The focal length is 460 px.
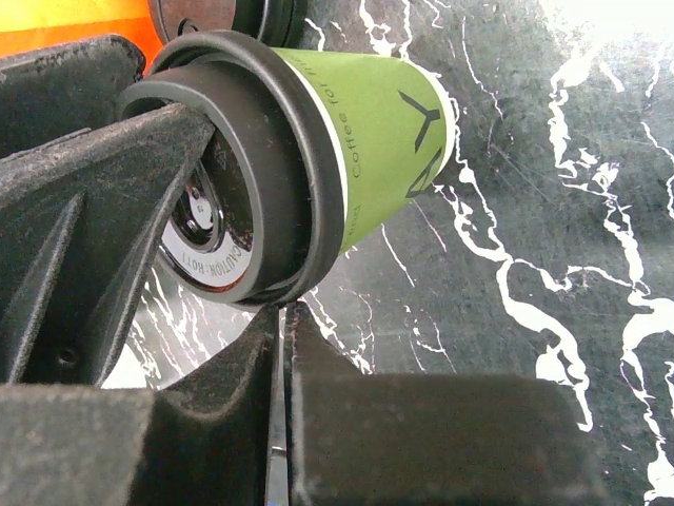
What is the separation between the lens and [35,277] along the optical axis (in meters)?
0.10

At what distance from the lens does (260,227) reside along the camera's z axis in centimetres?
11.9

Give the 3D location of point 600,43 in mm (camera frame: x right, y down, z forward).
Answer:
(90, -72, 162)

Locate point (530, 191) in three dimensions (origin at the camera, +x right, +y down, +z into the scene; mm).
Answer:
(79, -25, 194)

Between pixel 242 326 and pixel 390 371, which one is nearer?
pixel 390 371

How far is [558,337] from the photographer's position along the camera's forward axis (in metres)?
0.21

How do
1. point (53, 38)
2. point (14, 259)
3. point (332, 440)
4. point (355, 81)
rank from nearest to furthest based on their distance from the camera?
point (332, 440), point (14, 259), point (355, 81), point (53, 38)

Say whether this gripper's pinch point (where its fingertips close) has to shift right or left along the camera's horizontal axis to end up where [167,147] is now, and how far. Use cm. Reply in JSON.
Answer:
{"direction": "left", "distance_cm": 2.3}

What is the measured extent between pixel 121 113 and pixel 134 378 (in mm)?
519

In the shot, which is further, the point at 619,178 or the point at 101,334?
the point at 619,178

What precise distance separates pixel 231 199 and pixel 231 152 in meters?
0.01

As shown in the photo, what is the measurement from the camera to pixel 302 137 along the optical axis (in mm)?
117

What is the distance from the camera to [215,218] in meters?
0.14

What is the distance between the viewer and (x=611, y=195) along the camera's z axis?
177 millimetres

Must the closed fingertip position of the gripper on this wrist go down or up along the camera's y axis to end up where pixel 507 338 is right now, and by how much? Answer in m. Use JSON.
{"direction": "down", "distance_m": 0.022}

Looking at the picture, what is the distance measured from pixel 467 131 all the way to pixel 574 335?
0.329 feet

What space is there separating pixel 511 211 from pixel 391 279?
78 millimetres

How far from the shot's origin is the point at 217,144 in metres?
0.12

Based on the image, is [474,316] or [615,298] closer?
[615,298]

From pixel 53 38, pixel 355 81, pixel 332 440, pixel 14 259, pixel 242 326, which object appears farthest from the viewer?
pixel 242 326

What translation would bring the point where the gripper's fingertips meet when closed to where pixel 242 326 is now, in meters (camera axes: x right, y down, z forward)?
(-0.060, 0.041, 0.221)

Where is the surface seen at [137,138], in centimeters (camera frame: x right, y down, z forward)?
(-4.5, -2.6, 10.1)

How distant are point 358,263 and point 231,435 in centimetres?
21.0

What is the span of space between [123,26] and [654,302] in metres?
0.29

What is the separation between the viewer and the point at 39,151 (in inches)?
3.63

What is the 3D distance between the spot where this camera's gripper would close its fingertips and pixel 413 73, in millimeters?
101

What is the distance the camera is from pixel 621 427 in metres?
0.21
